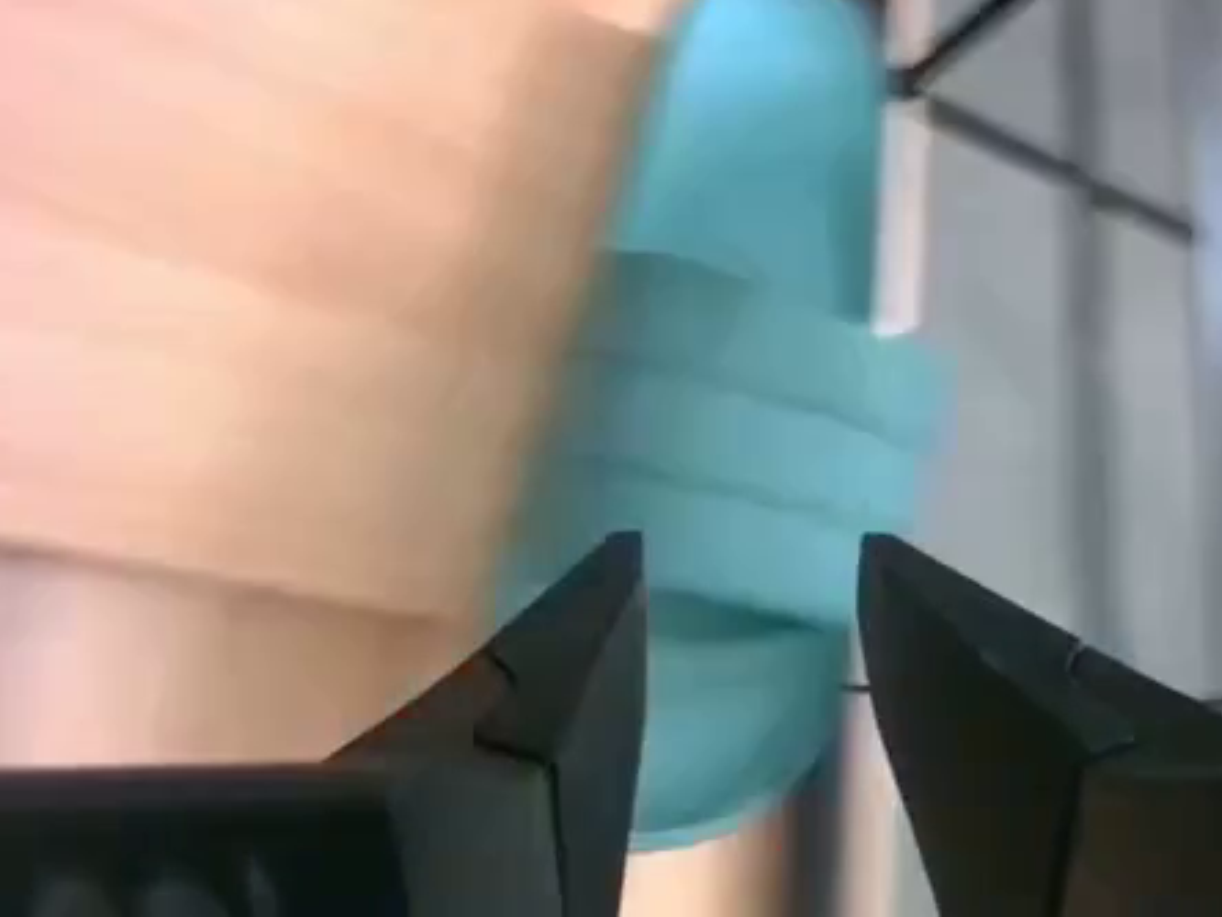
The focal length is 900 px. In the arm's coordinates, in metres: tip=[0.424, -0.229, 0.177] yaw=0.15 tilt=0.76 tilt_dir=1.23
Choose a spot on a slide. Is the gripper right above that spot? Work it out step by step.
Slide: pixel (736, 450)
Spot straight below the gripper: (502, 635)
Offset right in the image ≈ 0.038 m
Offset up in the image ≈ 0.040 m
Image right, in the arm's axes = (cos(yaw), sin(yaw)) = (cos(0.15), sin(0.15)) = (0.989, 0.149)
Image up, in the arm's axes = (-sin(yaw), cos(yaw)) = (-0.149, 0.989)
Move = offset right * image right + offset up * image up = 0.038 * (0.989, 0.149) + 0.040 * (-0.149, 0.989) = (0.032, 0.045) m
Goal = tip + move = (0.424, -0.229) + (0.032, 0.045) = (0.456, -0.184) m
Distance to move = sqrt(0.032^2 + 0.045^2) = 0.055 m
Lined up (within 0.02 m)? 0.055 >= 0.02, so no
